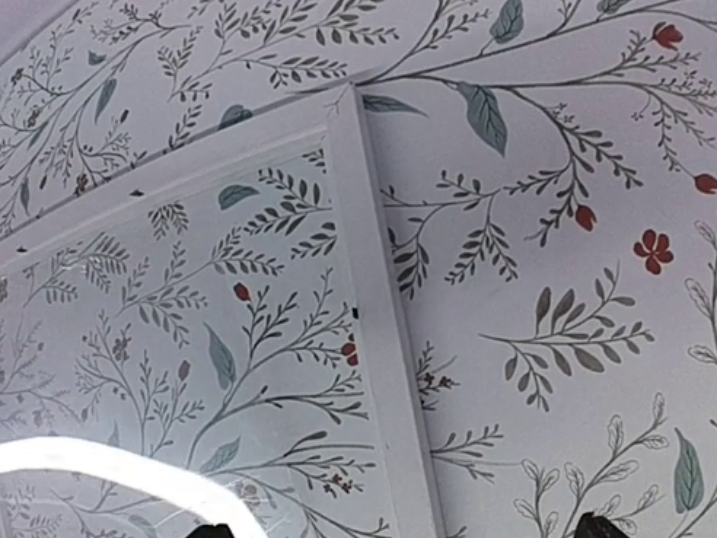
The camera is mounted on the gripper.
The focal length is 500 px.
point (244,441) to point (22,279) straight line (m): 0.209
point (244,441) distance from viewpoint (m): 0.216
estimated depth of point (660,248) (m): 0.171
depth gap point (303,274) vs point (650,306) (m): 0.050
